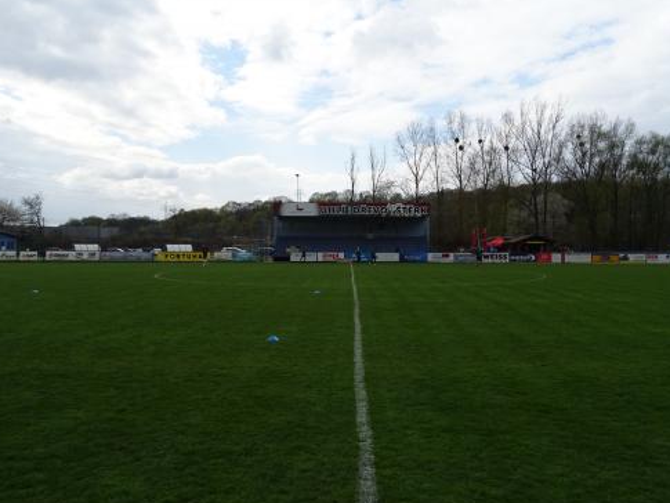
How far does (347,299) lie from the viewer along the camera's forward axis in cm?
1803

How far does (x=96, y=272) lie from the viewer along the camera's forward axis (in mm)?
32907

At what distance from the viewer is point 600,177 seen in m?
66.2

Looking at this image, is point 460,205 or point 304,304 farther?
point 460,205

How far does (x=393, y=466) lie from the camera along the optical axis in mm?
4545

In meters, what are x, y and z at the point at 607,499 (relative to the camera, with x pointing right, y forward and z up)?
(2.06, 3.94, -1.88)

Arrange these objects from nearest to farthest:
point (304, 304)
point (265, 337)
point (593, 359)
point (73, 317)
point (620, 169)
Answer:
point (593, 359) → point (265, 337) → point (73, 317) → point (304, 304) → point (620, 169)

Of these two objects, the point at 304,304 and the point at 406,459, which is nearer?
the point at 406,459

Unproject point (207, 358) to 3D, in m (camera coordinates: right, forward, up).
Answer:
(-2.13, 8.89, -1.80)

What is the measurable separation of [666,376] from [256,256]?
4872cm

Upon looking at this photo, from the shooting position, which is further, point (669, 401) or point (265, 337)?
point (265, 337)

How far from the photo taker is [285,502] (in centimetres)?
391

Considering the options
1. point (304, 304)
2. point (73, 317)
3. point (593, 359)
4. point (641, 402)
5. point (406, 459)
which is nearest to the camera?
point (406, 459)

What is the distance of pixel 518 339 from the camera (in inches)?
415

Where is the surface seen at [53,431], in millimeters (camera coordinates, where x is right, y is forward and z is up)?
(-2874, 5451, -1840)

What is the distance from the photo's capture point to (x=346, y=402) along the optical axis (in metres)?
6.39

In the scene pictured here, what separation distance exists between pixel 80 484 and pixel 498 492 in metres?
3.29

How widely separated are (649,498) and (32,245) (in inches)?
3300

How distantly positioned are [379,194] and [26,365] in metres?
68.1

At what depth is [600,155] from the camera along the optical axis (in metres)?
65.8

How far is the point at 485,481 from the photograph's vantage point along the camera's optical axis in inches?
166

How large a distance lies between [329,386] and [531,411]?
8.49ft

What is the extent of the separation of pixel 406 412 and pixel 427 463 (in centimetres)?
143
